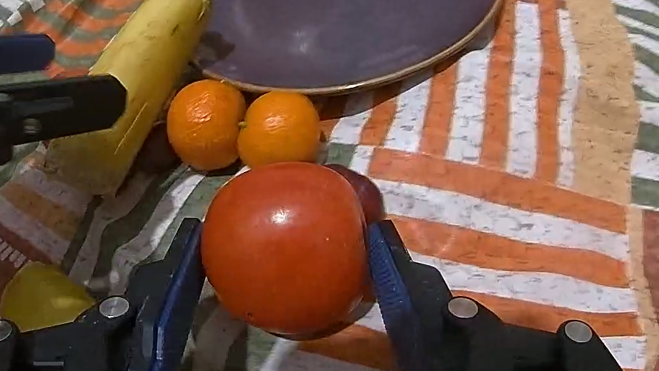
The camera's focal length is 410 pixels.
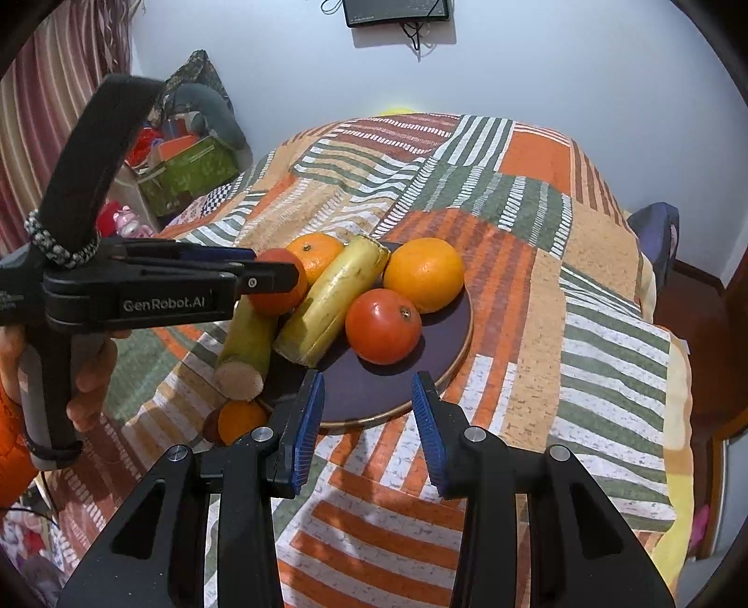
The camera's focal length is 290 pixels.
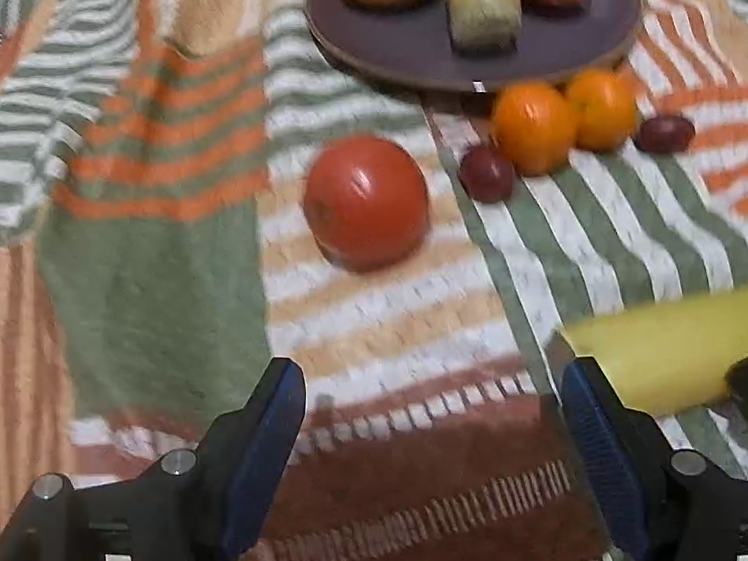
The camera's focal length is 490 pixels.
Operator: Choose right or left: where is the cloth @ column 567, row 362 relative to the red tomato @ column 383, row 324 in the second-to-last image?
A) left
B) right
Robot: B
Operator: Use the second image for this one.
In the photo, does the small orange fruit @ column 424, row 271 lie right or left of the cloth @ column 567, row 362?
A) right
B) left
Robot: B
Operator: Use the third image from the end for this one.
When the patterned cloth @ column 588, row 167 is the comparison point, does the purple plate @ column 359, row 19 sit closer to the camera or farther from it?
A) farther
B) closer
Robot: A
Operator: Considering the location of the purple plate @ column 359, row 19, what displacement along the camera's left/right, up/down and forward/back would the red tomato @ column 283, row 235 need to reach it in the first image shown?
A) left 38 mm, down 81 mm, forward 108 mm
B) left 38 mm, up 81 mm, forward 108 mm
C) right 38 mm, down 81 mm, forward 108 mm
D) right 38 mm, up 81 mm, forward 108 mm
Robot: D
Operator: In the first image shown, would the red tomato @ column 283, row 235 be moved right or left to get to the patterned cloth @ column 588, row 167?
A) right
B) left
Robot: A
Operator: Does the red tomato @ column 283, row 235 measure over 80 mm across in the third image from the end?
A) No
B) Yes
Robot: A
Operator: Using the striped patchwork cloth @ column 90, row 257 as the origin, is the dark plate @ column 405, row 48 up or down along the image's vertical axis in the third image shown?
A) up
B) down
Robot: A
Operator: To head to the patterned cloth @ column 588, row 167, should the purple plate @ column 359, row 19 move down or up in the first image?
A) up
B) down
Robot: B
